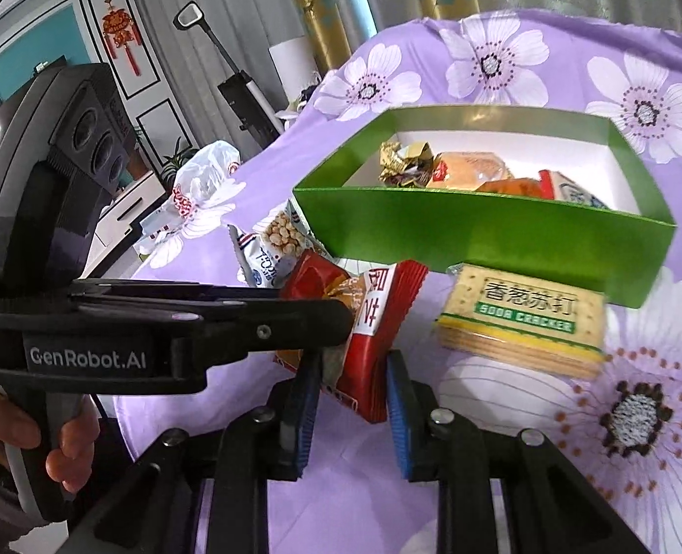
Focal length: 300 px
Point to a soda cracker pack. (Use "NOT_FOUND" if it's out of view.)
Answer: x=521, y=319
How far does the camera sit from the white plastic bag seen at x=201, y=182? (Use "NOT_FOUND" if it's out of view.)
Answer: 772 mm
